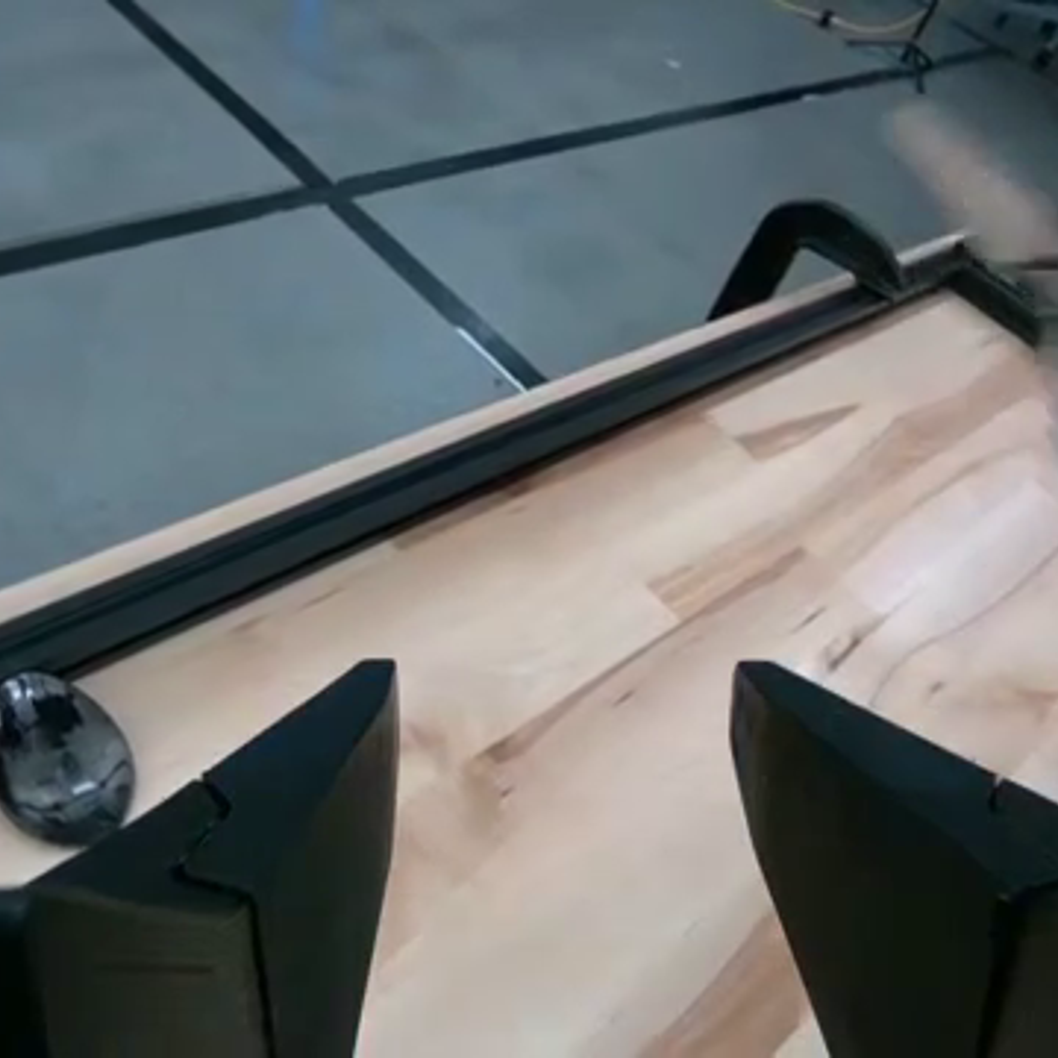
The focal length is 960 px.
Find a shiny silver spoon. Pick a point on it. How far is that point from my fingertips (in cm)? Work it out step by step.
Where the fingertips would meet: at (568, 705), depth ≈ 11.0 cm
Shiny silver spoon: at (54, 750), depth ≈ 27.2 cm
Ahead = object depth − fingertip depth = 27.2 − 11.0 = 16.2 cm
Right of the fingertips ≈ -13.2 cm
Down from the fingertips ≈ 4.2 cm
Straight-line distance = √(ahead² + right² + down²) = √(16.2² + (-13.2)² + 4.2²) = 21.3 cm
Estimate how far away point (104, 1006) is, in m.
0.04
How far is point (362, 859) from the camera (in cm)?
8.6
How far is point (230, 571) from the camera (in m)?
0.34
